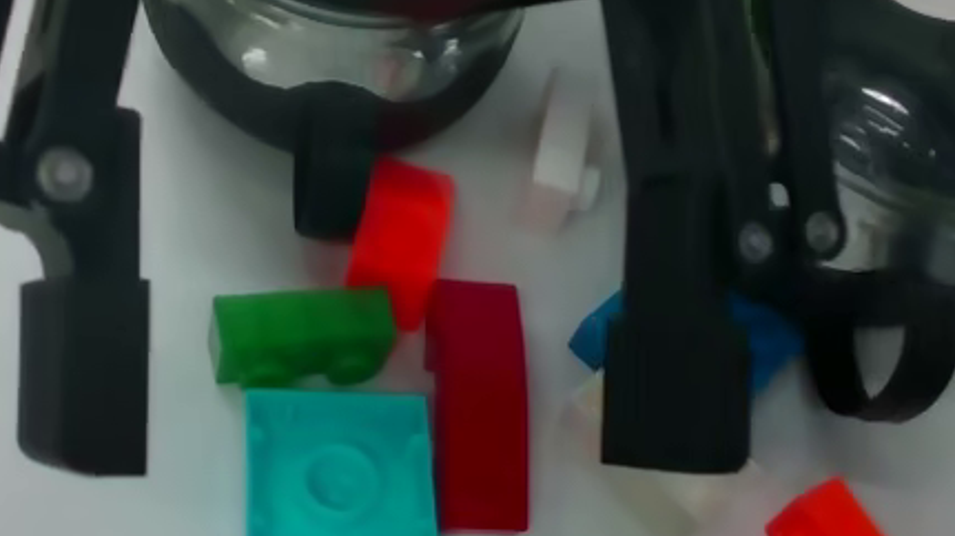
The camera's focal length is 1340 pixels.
> What's the grasp width for the dark red block near x=481, y=406? Tell me briefly.
Probably around 1.7 centimeters.
> what is distance of the teal block near x=340, y=483 to the camera
Tell me briefly.
Roughly 22.6 centimeters.
> Distance of the dark red block near x=481, y=406 from the lens? Tell me briefly.
It's roughly 23.7 centimeters from the lens.
